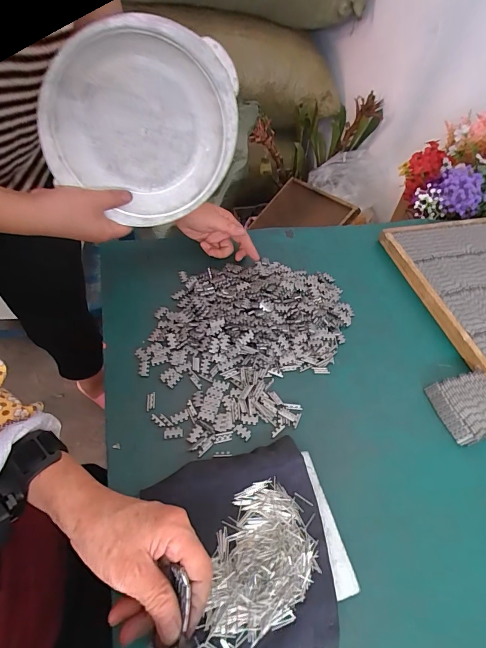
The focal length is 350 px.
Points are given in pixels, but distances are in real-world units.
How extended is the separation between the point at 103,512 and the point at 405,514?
0.32 meters

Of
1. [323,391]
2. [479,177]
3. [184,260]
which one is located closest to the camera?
[323,391]

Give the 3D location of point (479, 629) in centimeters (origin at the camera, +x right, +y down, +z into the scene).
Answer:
(23.0, 29.6, 33.5)

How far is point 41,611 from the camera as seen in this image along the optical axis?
34.2cm

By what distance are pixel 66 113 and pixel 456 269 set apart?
61.6 centimetres

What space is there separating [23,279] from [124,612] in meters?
0.68

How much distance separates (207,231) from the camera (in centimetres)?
56.6

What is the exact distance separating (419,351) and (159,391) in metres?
0.39

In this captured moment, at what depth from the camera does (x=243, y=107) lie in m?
1.33

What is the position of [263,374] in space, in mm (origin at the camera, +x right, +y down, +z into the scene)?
(28, 69, 468)

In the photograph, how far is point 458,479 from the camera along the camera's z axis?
41.6 centimetres

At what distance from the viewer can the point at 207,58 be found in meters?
0.37

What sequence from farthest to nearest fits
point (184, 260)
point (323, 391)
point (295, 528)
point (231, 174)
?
point (231, 174), point (184, 260), point (323, 391), point (295, 528)

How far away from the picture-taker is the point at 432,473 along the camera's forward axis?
0.42 meters

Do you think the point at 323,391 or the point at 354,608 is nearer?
the point at 354,608

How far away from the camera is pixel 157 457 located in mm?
398

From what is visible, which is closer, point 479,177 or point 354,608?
point 354,608

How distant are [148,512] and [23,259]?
2.078 ft

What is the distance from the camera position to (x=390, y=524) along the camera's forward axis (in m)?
0.38

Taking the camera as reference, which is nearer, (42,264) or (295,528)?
(295,528)

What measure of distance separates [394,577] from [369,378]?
8.95 inches

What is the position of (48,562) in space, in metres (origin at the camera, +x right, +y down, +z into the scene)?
(-0.198, 0.243, 0.352)

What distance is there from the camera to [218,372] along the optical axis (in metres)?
0.47
